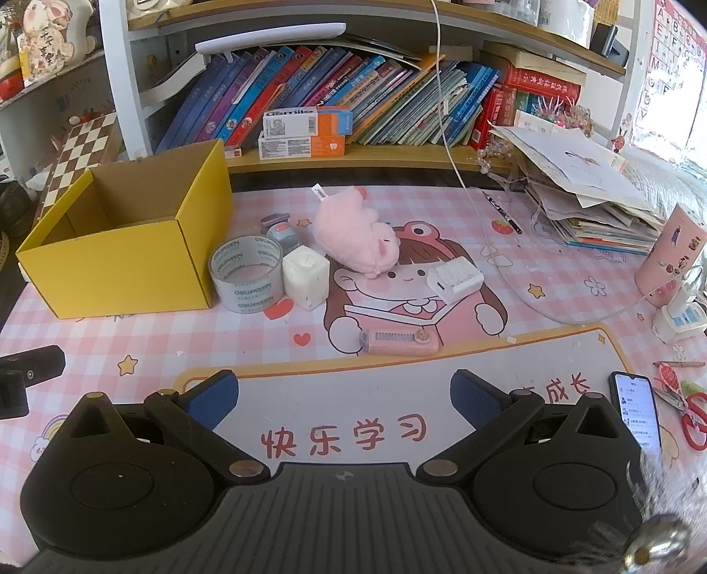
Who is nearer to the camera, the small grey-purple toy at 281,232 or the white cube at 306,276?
white cube
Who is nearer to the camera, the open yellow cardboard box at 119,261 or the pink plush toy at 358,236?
open yellow cardboard box
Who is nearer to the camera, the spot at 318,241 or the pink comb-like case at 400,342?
pink comb-like case at 400,342
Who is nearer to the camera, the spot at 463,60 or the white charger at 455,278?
white charger at 455,278
